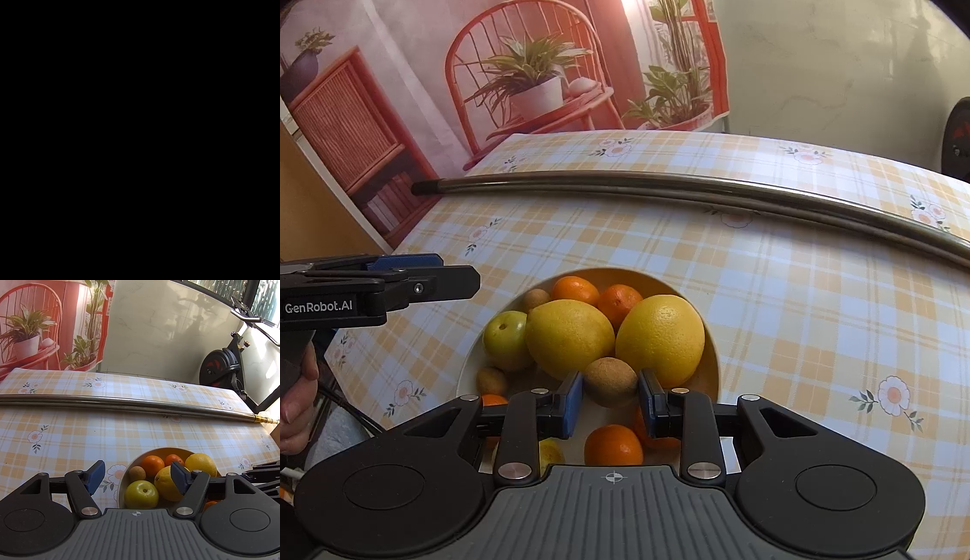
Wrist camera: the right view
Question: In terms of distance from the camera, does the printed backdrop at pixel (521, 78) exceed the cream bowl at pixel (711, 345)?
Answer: Yes

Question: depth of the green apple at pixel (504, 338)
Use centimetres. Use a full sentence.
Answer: Relative to the camera, the green apple at pixel (504, 338) sits at a depth of 22.7 cm.

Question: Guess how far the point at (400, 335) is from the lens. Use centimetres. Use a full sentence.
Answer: The point at (400, 335) lies at roughly 33.3 cm from the camera.

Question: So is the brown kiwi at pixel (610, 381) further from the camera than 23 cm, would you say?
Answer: No

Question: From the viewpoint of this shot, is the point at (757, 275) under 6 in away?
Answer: No

